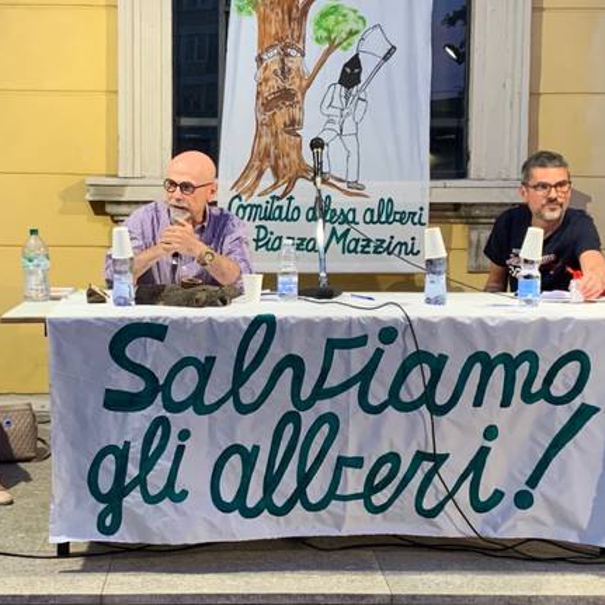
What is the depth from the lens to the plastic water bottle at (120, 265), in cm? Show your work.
Opposite edges: (120, 225), (123, 306)
Actual size across the view ≈ 26.3 cm
Apparent size = √((123 − 120)² + (306 − 225)²) = 81 px
Focal length ≈ 980 px
Depth = focal length × actual size ÷ apparent size = 980 × 26.3 ÷ 81 = 318.2 cm
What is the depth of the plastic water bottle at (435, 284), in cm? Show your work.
Opposite edges: (435, 258), (435, 305)
Actual size across the view ≈ 16.0 cm
Apparent size = 305 − 258 = 47 px
Depth = focal length × actual size ÷ apparent size = 980 × 16.0 ÷ 47 = 333.6 cm
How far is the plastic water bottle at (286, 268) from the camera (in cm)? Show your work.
Opposite edges: (287, 237), (287, 300)
Actual size across the view ≈ 22.1 cm
Apparent size = 300 − 237 = 63 px
Depth = focal length × actual size ÷ apparent size = 980 × 22.1 ÷ 63 = 343.8 cm
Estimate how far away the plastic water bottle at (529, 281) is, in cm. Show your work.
Opposite edges: (530, 259), (528, 304)
Actual size across the view ≈ 15.4 cm
Apparent size = √((530 − 528)² + (304 − 259)²) = 45 px
Depth = focal length × actual size ÷ apparent size = 980 × 15.4 ÷ 45 = 335.4 cm
